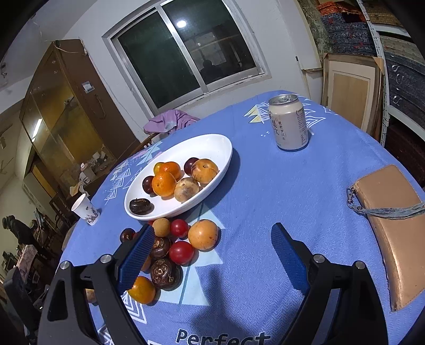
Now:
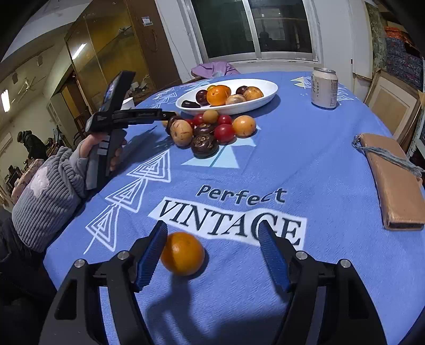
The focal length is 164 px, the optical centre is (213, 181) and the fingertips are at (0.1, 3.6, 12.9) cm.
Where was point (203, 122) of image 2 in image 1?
[155, 238]
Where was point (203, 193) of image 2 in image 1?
[181, 339]
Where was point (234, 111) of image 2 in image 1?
[187, 208]
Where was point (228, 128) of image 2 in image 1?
[184, 247]
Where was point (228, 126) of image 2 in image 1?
[184, 245]
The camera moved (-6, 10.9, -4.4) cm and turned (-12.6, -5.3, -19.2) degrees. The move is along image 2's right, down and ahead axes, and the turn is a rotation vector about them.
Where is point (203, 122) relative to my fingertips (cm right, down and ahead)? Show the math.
In image 1: (155, 238)
Lens distortion: too large to triangulate
Estimated depth ~ 28.7 cm
Right of the camera ~ -1.9 cm
Down from the camera ~ -10.7 cm
From the fingertips = (right, down, depth) - fingertips = (-1.9, -10.7, 28.7) - (0.1, 3.6, 12.9) = (-2.0, -14.3, 15.8) cm
Between the fingers? no
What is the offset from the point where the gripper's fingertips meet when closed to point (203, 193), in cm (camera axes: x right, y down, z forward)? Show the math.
In image 1: (181, 339)
Lens distortion: too large to triangulate
Estimated depth ~ 19.1 cm
Right of the camera = (x - centre x) * depth / focal length = (203 - 213) * 19.1 / 164 = -1.2 cm
Down from the camera = (y - centre y) * depth / focal length = (193 - 181) * 19.1 / 164 = 1.4 cm
From the fingertips = (right, down, depth) - fingertips = (-1.2, 1.4, 19.1) - (0.1, 3.6, 12.9) = (-1.3, -2.2, 6.2) cm
Between the fingers? no
